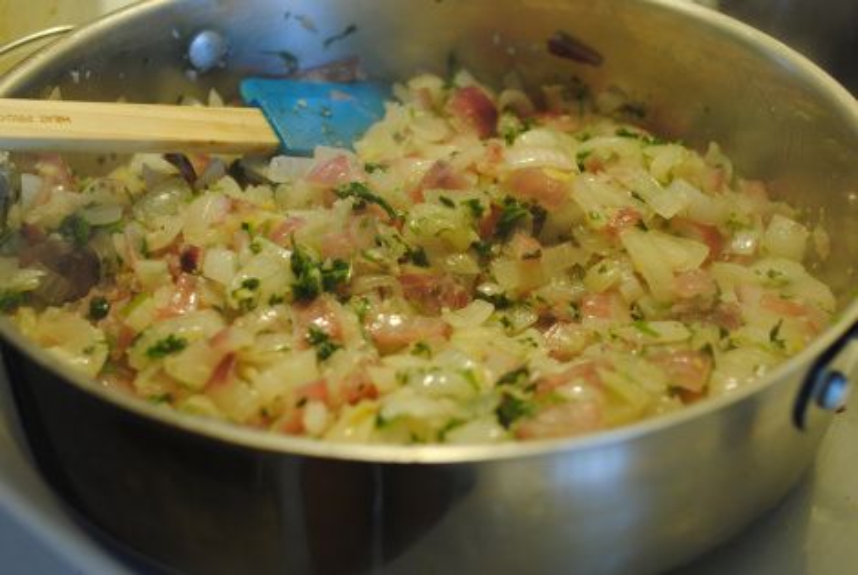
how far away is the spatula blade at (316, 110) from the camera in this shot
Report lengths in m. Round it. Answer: It's about 0.59 m away.
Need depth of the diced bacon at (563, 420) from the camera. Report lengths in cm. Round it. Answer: The camera is 43 cm from the diced bacon at (563, 420).
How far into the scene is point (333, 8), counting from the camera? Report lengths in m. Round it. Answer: 0.61 m.
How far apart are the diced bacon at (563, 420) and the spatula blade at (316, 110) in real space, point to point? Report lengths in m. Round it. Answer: Best guess: 0.20 m.
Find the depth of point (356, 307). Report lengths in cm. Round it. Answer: It's roughly 51 cm from the lens.
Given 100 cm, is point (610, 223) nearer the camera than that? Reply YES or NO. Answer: YES
